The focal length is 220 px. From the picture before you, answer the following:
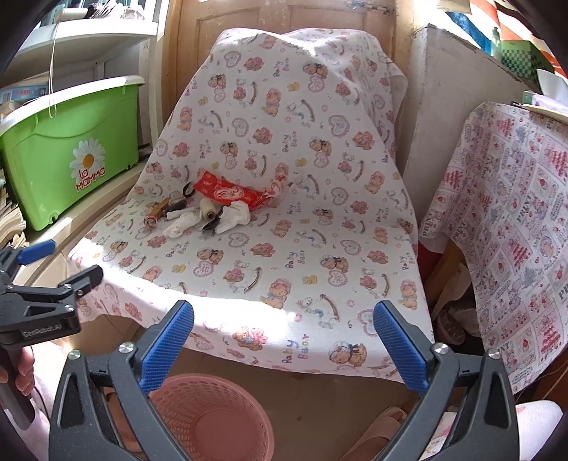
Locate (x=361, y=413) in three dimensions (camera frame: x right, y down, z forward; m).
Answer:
(0.209, 0.473, 0.423)

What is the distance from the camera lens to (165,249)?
0.932 ft

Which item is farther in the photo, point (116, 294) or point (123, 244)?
point (123, 244)

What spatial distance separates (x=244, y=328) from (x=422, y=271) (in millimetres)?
551

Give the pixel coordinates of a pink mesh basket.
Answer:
(209,422)

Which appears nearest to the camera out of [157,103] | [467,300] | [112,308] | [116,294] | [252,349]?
[252,349]

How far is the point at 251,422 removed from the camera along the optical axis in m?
0.392

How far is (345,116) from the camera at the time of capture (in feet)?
0.931

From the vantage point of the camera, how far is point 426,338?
0.070 metres

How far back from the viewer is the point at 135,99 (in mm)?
402

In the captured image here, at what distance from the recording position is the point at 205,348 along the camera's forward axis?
0.703 feet

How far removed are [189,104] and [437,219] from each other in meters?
0.536

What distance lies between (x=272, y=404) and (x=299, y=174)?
0.556 meters

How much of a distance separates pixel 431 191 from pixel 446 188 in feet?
0.311

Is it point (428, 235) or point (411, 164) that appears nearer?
point (428, 235)

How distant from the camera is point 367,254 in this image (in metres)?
0.305

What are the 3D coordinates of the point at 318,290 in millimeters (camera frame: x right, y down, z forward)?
(40, 60, 248)

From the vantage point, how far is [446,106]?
31.7 cm
